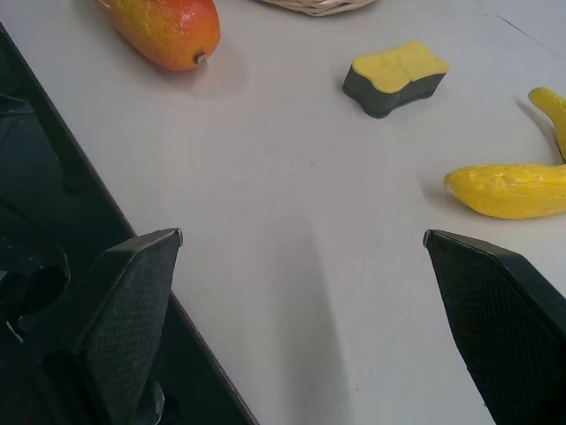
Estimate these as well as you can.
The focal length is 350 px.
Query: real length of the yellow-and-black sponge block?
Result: 6.9 cm
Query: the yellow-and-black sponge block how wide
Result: 3.8 cm
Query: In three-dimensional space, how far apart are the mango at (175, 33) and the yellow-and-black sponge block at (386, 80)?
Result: 13.2 cm
